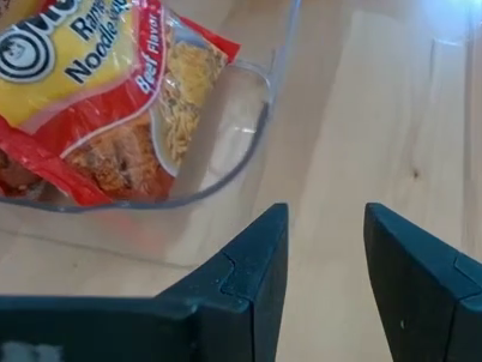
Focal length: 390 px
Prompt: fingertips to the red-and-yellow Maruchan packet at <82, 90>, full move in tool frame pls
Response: Expressed in the hand's own frame, the displacement to the red-and-yellow Maruchan packet at <82, 90> is 0.101 m left, 0.022 m up and 0.071 m forward.

